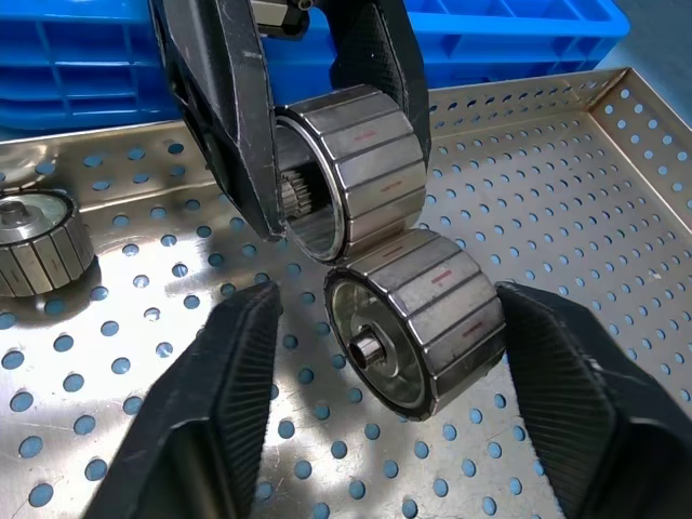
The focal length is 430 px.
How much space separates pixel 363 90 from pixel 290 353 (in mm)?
99

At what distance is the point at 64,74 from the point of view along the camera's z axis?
15.0 cm

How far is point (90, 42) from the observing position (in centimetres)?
14.2

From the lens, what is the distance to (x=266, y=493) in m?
0.14

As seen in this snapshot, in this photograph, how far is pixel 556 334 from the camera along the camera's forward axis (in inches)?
2.96

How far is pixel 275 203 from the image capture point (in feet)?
0.29

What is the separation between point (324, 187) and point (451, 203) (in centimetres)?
13.2

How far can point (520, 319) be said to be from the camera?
9.0 centimetres

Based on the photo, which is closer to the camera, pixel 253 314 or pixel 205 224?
pixel 253 314

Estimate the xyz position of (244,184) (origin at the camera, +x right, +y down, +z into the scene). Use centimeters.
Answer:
(-2.1, -1.6, 8.9)

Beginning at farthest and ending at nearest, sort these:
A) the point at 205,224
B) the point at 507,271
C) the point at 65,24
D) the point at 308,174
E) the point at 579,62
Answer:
the point at 579,62, the point at 507,271, the point at 205,224, the point at 65,24, the point at 308,174

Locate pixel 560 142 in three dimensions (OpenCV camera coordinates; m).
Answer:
(0.148, -0.080, 0.290)

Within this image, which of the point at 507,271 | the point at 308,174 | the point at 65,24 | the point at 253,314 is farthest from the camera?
the point at 507,271

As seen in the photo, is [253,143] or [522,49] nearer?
[253,143]

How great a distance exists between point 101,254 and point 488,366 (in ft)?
0.46

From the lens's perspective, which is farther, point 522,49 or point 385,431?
point 522,49

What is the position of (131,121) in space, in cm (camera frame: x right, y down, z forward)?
(-9.0, -5.8, 17.9)

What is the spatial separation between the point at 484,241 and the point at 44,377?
0.646 ft

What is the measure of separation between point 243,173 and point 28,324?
108 millimetres

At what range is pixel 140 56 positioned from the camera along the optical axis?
0.502 feet

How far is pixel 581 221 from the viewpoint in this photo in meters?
0.26

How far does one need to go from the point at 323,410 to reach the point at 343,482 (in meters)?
0.03

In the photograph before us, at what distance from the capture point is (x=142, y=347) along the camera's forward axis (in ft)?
0.48
